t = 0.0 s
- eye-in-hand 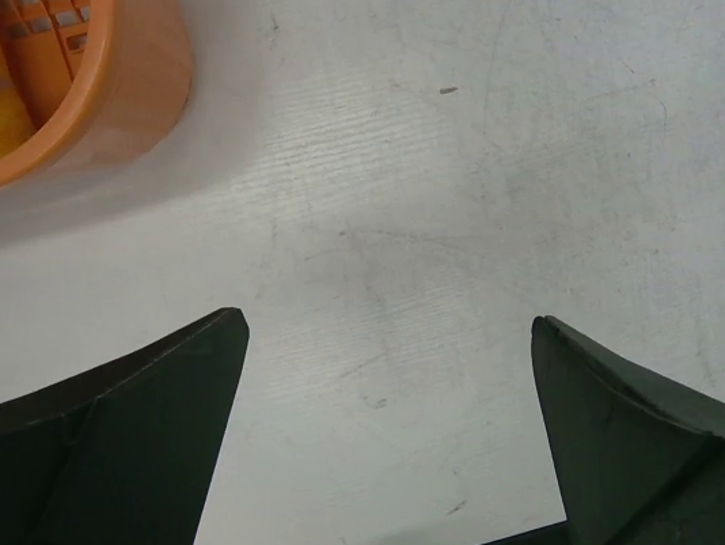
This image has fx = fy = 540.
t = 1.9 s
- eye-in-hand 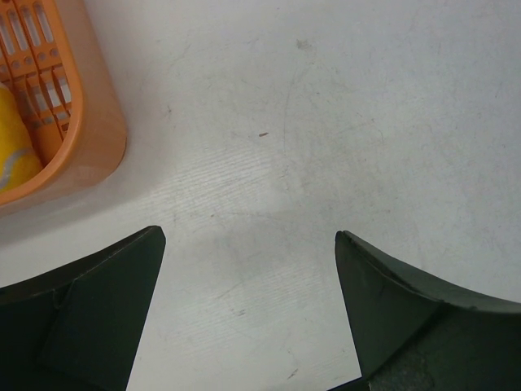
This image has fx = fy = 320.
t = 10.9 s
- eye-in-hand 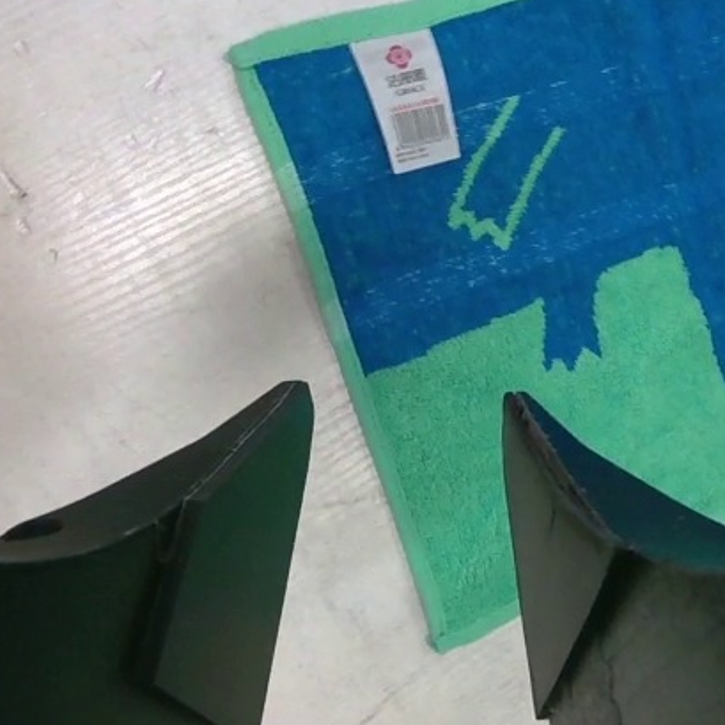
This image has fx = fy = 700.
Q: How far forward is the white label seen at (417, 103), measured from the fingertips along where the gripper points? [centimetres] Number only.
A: 14.7
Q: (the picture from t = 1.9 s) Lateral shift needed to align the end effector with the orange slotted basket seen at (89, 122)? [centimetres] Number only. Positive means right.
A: -13.6
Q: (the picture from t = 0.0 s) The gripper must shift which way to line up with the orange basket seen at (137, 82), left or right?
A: left
